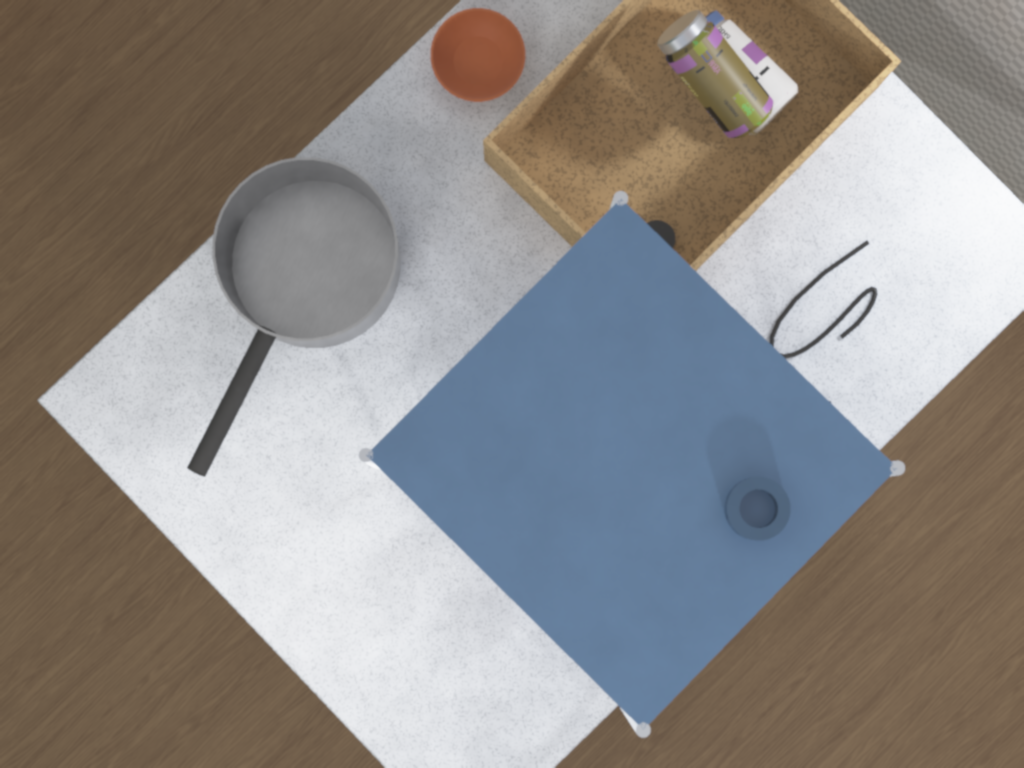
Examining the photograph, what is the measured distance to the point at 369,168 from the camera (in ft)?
7.315

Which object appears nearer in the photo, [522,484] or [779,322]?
[522,484]

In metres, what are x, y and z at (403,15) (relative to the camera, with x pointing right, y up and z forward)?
(-0.176, 0.599, 3.183)

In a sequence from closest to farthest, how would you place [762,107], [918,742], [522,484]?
1. [522,484]
2. [762,107]
3. [918,742]

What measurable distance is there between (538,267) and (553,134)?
0.502ft

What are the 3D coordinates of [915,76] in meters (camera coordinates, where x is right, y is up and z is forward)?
(0.542, 0.413, 2.633)

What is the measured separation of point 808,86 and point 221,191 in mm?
1228

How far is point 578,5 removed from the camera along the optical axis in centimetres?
224.4

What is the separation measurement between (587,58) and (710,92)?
17.2 cm

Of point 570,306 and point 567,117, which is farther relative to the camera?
point 567,117

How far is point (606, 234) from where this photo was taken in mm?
1660

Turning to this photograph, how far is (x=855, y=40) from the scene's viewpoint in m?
2.161

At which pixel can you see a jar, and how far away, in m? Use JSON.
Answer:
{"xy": [715, 74], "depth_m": 2.083}

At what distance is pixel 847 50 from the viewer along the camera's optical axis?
86.94 inches

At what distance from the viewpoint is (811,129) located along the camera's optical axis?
7.322 feet

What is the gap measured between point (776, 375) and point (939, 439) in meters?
1.558

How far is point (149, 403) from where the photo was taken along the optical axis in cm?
220.9

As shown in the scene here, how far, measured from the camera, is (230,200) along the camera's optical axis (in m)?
2.112
